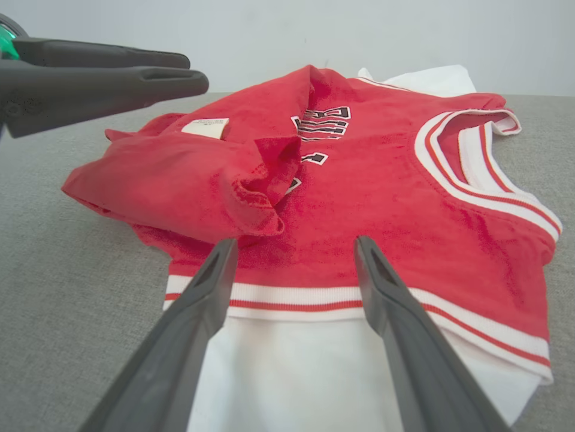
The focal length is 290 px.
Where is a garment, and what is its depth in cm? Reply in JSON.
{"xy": [341, 158], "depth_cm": 21.4}
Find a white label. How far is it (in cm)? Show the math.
Location: (205, 126)
Opposite edges: (182, 128), (224, 128)
Size in the image = 224 - 182 = 42 px
True size ~ 2.9 cm
Depth = focal length * true size / size in the image = 290 * 2.9 / 42 = 20.0 cm
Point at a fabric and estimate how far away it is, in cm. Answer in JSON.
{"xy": [45, 279], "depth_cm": 17.6}
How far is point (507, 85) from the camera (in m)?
0.454
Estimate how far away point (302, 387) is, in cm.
12.0
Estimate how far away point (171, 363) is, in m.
0.066
